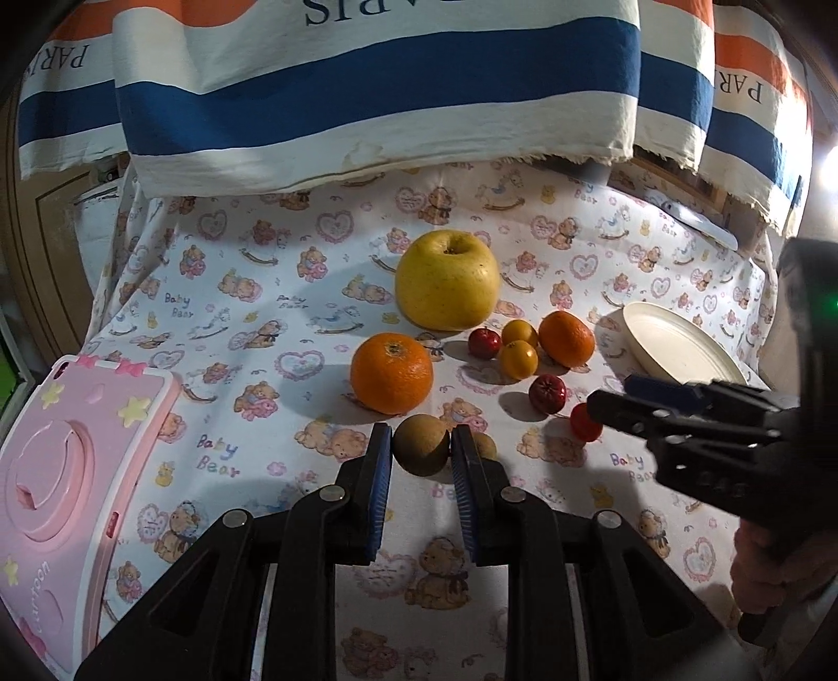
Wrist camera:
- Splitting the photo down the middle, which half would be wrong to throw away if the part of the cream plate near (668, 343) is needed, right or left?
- Right.
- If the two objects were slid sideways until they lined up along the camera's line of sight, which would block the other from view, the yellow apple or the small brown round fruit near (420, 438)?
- The small brown round fruit.
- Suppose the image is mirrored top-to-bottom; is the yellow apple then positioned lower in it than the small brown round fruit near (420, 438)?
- Yes.
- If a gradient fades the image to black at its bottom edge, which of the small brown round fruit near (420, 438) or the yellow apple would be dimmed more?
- The small brown round fruit.
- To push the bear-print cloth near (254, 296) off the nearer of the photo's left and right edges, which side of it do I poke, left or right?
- Right.
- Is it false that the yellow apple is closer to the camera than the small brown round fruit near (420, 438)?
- Yes.
